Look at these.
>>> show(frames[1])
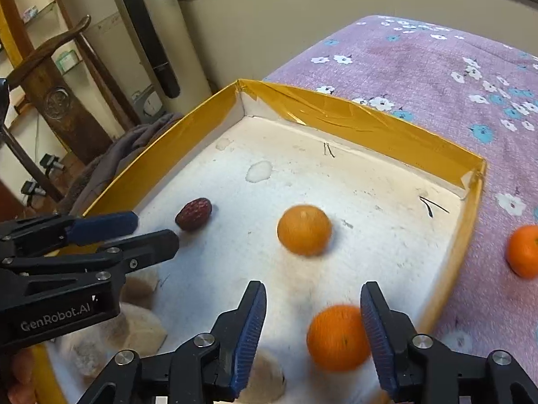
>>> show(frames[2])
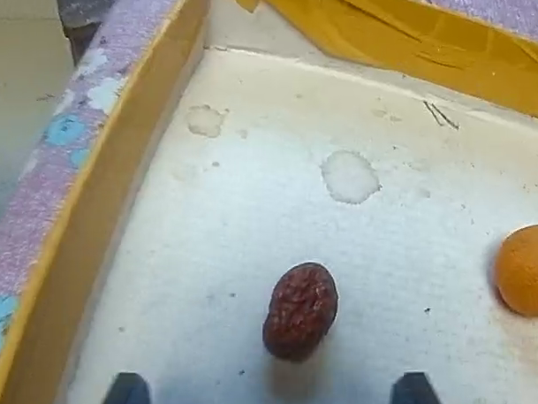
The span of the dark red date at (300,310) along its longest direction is 3.0 cm.
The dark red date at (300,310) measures 2.0 cm across.
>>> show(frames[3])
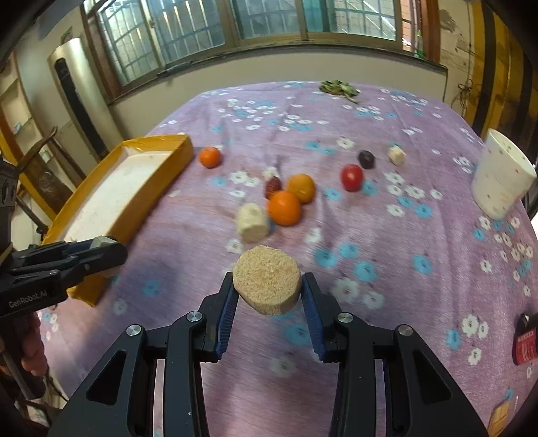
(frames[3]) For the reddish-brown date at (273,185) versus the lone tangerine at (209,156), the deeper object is the lone tangerine.
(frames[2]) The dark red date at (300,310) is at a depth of 14.9 cm.
